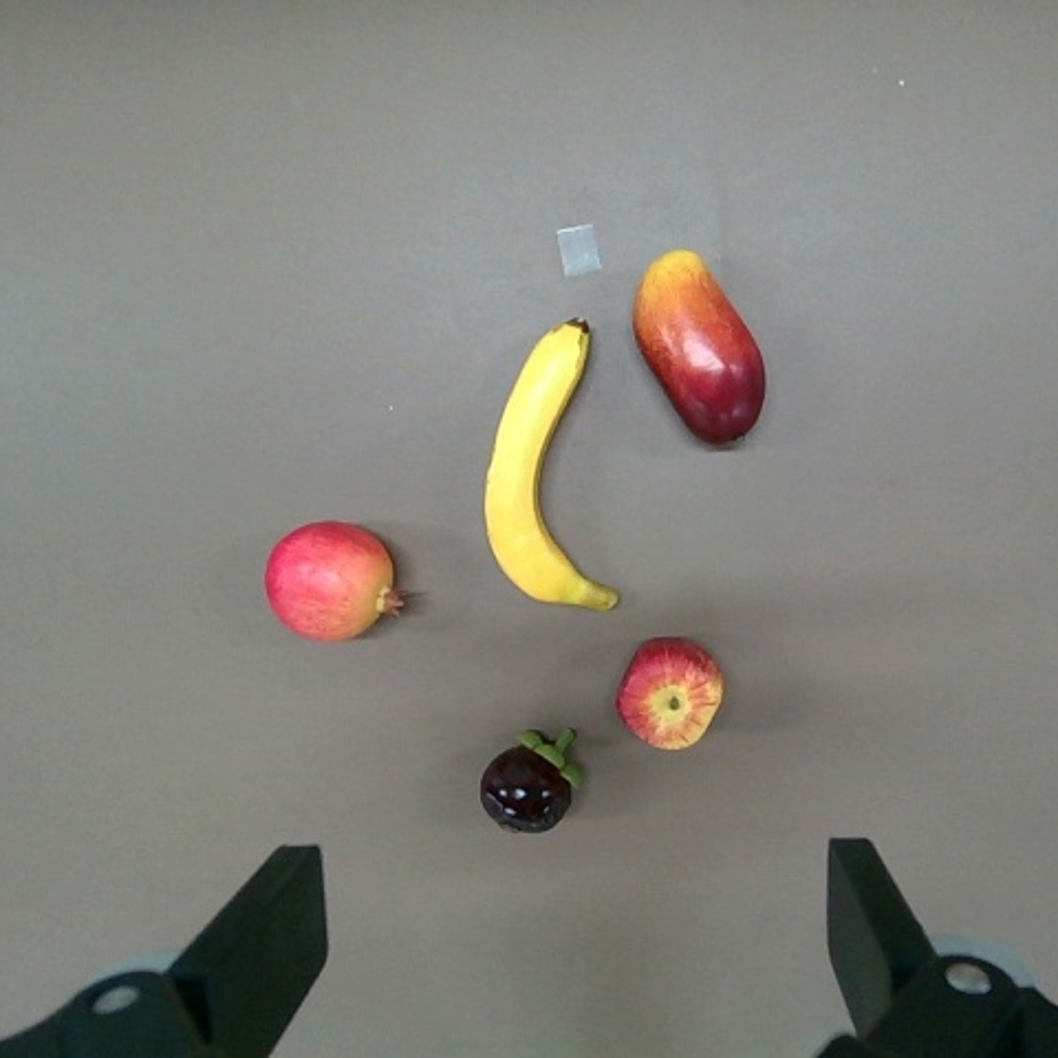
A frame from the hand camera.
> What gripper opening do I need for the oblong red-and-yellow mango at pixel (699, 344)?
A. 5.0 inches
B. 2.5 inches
B. 2.5 inches
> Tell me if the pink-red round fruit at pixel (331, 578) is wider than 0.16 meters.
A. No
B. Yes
A. No
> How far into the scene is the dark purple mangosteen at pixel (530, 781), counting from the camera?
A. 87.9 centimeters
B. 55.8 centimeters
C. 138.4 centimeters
B. 55.8 centimeters
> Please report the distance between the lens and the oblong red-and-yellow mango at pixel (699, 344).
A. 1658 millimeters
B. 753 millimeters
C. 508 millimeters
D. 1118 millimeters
C. 508 millimeters
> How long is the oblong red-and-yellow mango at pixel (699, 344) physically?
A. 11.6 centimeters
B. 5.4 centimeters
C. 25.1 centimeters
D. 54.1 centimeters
A. 11.6 centimeters
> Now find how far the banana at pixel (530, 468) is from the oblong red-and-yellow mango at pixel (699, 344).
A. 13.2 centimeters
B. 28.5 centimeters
A. 13.2 centimeters
